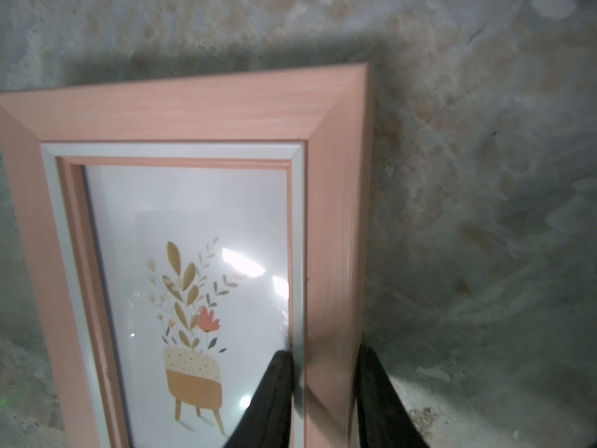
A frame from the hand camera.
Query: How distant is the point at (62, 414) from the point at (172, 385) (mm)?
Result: 69
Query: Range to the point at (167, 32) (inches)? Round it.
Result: 4
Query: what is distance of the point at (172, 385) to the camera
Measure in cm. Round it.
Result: 12
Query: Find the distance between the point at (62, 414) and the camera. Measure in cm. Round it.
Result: 14
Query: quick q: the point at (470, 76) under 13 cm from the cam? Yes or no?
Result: yes
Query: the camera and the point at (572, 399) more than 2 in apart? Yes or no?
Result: yes
